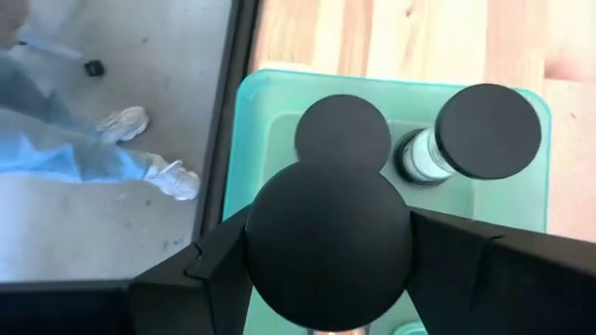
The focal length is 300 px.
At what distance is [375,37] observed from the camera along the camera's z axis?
10.03 inches

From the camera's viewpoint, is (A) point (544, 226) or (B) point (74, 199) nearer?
(A) point (544, 226)

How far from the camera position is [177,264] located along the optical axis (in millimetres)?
63

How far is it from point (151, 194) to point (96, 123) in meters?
0.320

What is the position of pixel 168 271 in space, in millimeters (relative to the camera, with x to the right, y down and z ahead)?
(-26, 21, 60)

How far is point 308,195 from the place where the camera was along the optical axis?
3.30 inches

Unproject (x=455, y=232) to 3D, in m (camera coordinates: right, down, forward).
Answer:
(0.037, 0.015, 0.070)

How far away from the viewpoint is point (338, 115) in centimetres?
14.7

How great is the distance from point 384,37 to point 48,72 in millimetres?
1387

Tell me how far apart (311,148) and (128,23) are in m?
1.319

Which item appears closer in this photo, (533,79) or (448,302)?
(448,302)

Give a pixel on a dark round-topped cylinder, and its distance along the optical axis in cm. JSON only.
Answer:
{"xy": [328, 244], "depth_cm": 8.0}

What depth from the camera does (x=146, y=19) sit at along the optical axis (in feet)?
3.782

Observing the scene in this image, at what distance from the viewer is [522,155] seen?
0.455ft

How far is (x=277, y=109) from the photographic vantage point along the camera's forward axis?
0.254 metres

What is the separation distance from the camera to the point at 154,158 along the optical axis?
1.043 metres

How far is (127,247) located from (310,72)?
1109 mm

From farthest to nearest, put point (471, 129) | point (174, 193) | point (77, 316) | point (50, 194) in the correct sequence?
point (50, 194), point (174, 193), point (471, 129), point (77, 316)
